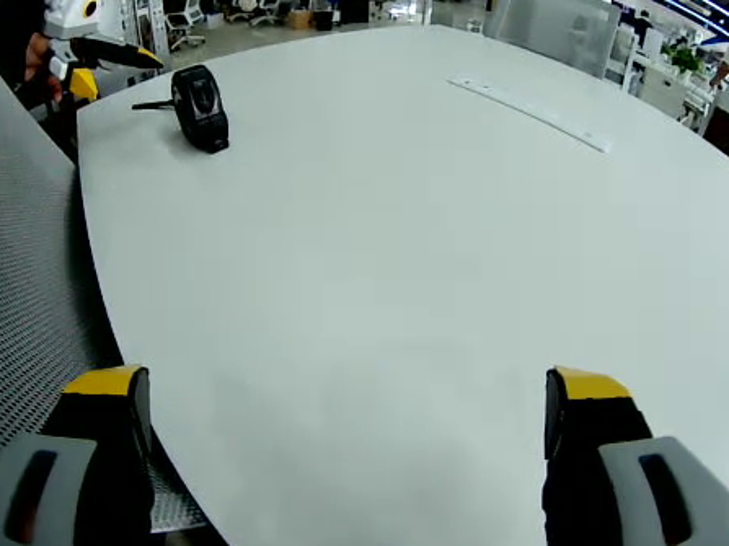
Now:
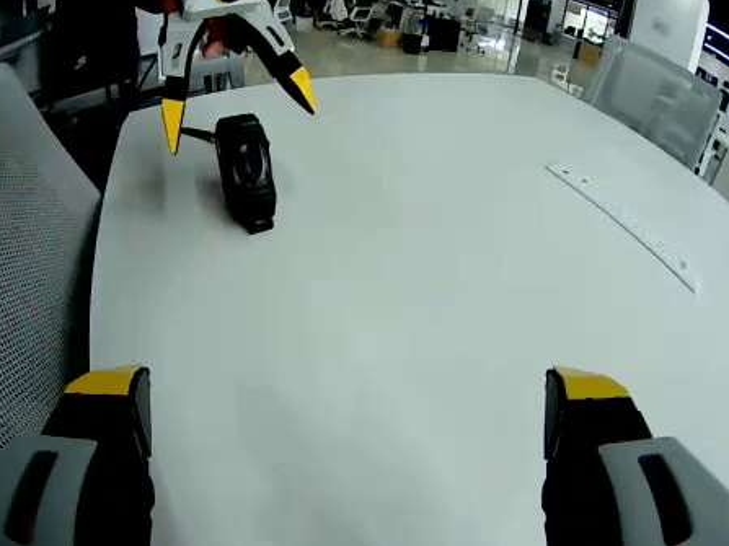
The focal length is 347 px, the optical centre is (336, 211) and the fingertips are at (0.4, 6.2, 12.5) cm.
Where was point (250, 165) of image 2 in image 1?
[205, 97]
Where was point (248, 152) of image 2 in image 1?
[203, 86]
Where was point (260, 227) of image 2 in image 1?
[219, 146]
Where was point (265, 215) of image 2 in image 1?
[221, 136]
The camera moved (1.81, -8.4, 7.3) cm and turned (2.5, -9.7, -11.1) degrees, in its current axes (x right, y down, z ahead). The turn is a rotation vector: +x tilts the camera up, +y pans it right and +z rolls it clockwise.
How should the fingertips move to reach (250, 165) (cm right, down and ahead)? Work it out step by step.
Match in image 1: (205, 97)
Lens distortion: too large to triangulate
Depth by eye: about 29.7 cm
Right of the camera: about -7.6 cm
Down from the camera: about -4.1 cm
From the fingertips = (right, down, depth) - fingertips = (-7.6, -4.1, 29.7) - (0.4, 6.2, 12.5) = (-8.0, -10.3, 17.2) cm
Between the fingers? no
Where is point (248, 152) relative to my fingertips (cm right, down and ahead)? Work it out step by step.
Match in image 1: (203, 86)
Lens distortion: too large to triangulate
Depth by eye: about 29.6 cm
Right of the camera: about -7.8 cm
Down from the camera: about -5.2 cm
From the fingertips = (right, down, depth) - fingertips = (-7.8, -5.2, 29.6) - (0.4, 6.2, 12.5) = (-8.2, -11.4, 17.1) cm
Between the fingers? no
